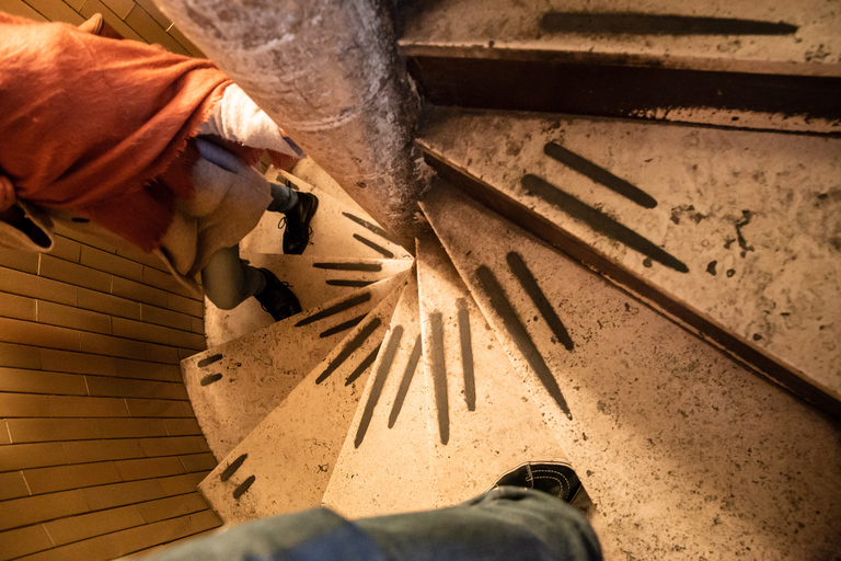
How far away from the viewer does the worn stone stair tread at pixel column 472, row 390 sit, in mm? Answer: 707 millimetres.
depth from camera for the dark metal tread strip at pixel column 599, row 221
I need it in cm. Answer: 55.7 centimetres.
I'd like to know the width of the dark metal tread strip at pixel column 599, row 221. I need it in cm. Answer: 2.1 centimetres.
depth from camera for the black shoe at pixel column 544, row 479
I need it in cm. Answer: 65.8 centimetres.
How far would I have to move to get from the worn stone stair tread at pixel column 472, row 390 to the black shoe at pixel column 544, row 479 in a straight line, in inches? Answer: 6.1 inches.
